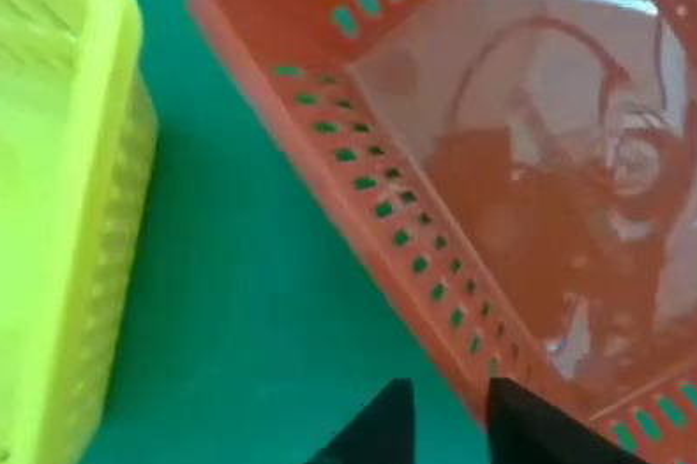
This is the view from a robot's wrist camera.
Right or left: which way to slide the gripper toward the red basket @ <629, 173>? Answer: right
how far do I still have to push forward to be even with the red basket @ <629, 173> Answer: 4.5 cm
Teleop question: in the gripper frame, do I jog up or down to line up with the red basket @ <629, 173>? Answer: up
